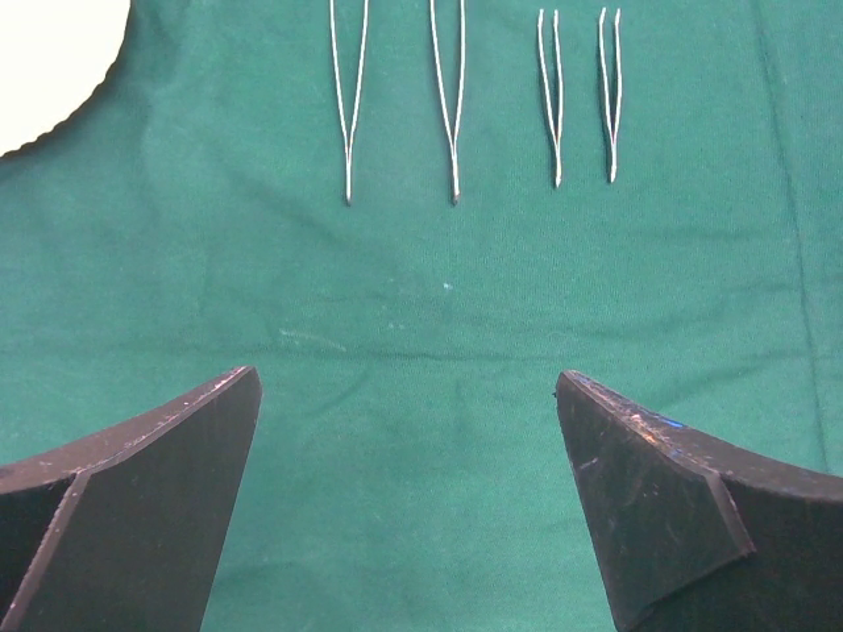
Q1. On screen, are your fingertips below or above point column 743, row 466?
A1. above

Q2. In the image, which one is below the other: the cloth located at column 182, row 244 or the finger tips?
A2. the finger tips

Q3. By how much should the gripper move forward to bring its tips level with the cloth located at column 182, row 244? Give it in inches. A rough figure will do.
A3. roughly 4 inches

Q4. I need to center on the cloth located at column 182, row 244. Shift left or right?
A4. left

